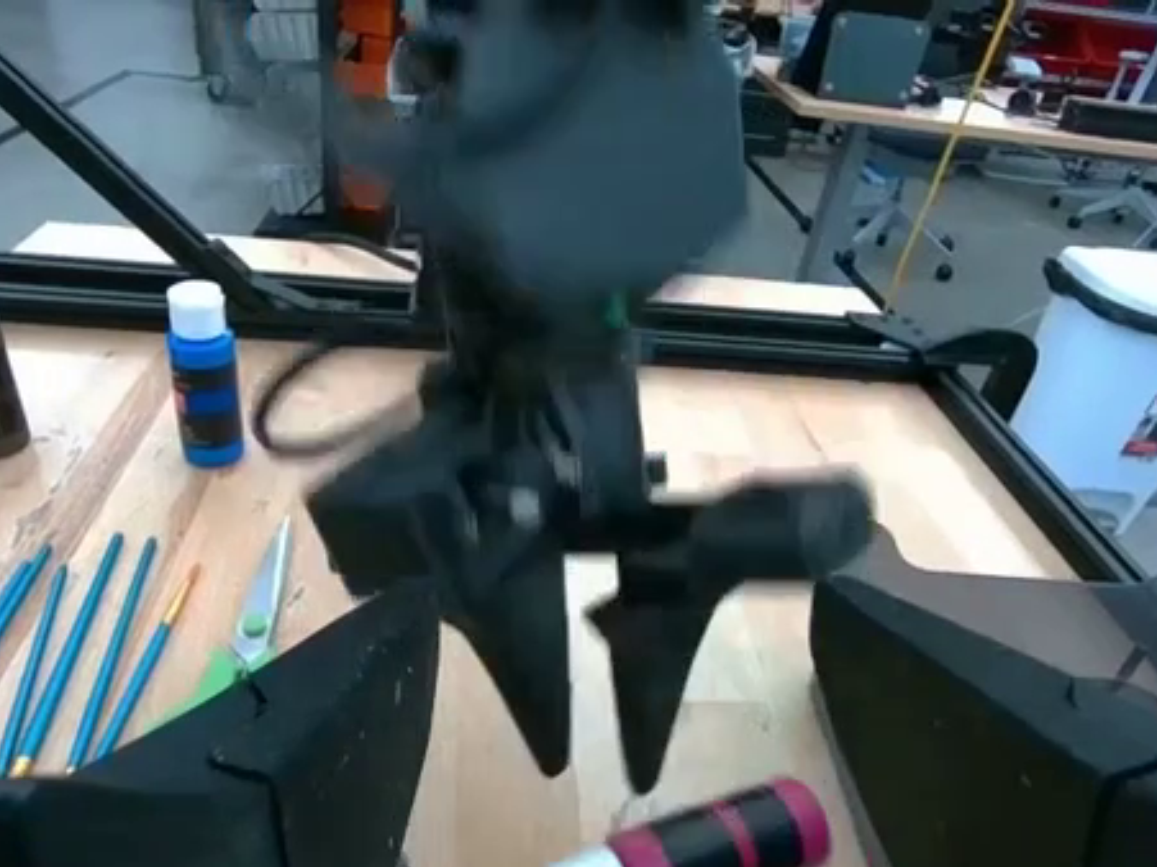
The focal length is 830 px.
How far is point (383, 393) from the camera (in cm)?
54.0
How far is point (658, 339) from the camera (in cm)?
61.5
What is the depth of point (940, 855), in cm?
7.8
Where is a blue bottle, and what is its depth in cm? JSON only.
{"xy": [198, 334], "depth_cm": 41.7}
